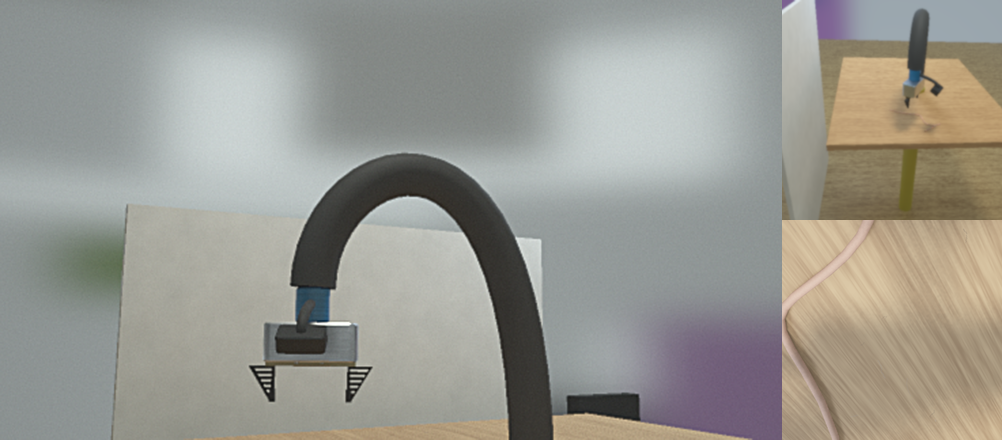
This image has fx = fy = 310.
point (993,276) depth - 17 centimeters.
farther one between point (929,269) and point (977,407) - Point (977,407).
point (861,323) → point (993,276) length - 8 centimeters.
